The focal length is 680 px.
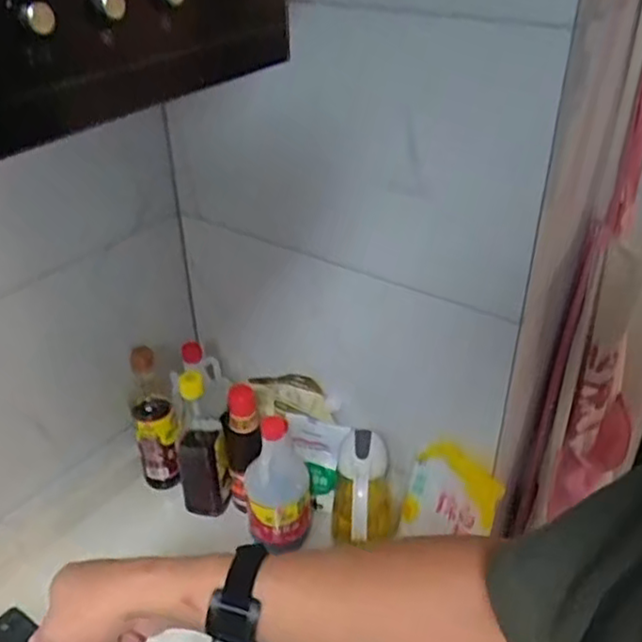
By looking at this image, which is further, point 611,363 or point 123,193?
point 123,193

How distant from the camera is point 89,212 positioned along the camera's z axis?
1.037 meters

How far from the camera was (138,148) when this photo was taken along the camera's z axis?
100.5 cm

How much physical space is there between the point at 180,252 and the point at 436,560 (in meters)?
0.772

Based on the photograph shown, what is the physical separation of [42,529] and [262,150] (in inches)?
25.14

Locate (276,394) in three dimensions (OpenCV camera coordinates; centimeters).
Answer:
(-7.2, 12.0, 111.1)

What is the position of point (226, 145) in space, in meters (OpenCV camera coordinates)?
(-0.133, -0.247, 0.954)

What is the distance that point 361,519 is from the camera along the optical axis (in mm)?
939

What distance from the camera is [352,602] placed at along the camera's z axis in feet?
1.502

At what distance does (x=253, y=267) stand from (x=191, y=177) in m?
0.165

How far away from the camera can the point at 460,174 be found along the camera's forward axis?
88.7 cm

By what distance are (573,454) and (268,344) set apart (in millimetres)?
524

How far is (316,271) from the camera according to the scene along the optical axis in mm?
991

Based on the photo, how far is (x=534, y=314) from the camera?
100.4cm

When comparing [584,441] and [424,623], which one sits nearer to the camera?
[424,623]

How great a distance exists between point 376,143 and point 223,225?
0.371 meters

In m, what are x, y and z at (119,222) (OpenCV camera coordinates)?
(-0.314, -0.154, 1.061)

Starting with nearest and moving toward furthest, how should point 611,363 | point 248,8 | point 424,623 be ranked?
point 248,8
point 424,623
point 611,363

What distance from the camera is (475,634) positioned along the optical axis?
1.453ft

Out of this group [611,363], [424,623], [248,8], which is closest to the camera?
[248,8]

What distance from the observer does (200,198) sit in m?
1.050

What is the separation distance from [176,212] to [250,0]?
2.467ft

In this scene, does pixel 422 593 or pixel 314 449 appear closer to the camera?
pixel 422 593
